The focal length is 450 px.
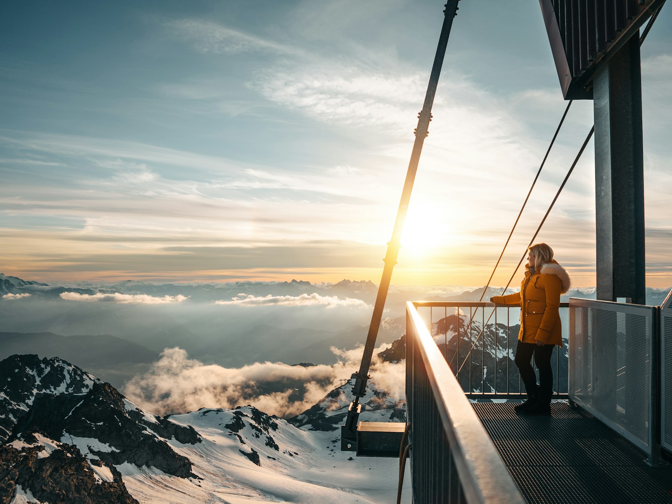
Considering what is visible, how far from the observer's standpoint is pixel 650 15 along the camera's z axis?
195 inches

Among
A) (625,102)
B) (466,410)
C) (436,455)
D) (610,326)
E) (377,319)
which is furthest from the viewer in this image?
(377,319)

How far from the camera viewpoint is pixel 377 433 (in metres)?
8.26

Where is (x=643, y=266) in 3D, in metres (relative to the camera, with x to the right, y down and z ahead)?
(3.79, 0.18, 5.60)

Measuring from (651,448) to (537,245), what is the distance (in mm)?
2303

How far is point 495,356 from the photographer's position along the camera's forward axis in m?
6.34

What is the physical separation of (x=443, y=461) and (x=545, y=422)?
4.18 metres

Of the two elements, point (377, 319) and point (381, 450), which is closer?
point (381, 450)

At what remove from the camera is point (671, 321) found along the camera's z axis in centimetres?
389

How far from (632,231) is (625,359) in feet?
6.51

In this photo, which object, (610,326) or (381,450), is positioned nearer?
(610,326)

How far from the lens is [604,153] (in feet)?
19.5

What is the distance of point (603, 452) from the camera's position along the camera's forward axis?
4.25m

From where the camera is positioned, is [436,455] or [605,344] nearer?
[436,455]

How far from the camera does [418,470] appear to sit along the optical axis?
3.20 metres

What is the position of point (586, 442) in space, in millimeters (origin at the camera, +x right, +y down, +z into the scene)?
(2466, 1874, 4464)

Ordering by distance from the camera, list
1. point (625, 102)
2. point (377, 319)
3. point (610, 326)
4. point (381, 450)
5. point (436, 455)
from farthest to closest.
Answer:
1. point (377, 319)
2. point (381, 450)
3. point (625, 102)
4. point (610, 326)
5. point (436, 455)

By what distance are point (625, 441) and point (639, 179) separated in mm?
3198

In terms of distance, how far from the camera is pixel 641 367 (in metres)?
4.18

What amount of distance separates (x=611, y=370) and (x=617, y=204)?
86.1 inches

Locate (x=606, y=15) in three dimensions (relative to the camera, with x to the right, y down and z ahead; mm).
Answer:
(3303, -2868, 5533)

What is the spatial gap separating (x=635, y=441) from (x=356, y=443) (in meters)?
5.25

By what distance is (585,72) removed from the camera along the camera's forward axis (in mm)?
6430
